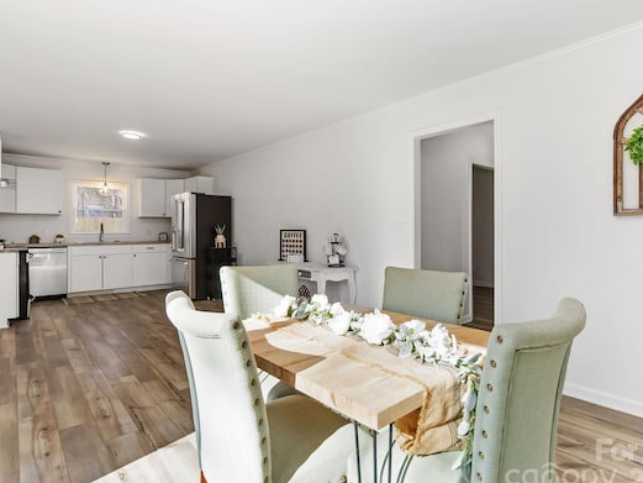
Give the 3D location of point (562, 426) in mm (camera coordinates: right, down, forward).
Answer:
(1409, 1084, 2257)

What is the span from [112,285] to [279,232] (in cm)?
348

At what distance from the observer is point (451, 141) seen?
5.13 meters

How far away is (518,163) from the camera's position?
118 inches

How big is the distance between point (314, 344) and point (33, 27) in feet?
8.73

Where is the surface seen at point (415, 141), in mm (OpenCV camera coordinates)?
(905, -960, 3784)

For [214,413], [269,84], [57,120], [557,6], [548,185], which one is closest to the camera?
[214,413]

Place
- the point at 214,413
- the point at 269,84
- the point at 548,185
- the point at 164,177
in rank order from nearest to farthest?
the point at 214,413 → the point at 548,185 → the point at 269,84 → the point at 164,177

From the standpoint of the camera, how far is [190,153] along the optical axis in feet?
21.4

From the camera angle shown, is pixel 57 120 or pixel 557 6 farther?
pixel 57 120

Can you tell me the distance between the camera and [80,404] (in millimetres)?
2627

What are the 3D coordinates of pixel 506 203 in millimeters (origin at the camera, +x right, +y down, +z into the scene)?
(1455, -299, 3066)

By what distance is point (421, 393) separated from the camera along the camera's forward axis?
1.08 meters

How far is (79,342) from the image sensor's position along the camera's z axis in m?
4.08

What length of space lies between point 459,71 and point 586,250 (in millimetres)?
1655

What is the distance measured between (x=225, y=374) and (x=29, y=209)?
7033 mm

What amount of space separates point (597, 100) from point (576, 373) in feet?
6.05

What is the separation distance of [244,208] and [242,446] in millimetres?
5622

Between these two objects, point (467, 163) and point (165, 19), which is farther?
point (467, 163)

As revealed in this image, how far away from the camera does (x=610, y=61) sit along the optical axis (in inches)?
99.0

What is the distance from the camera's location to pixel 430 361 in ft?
4.23

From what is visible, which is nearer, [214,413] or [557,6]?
[214,413]

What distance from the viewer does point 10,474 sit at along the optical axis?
187cm
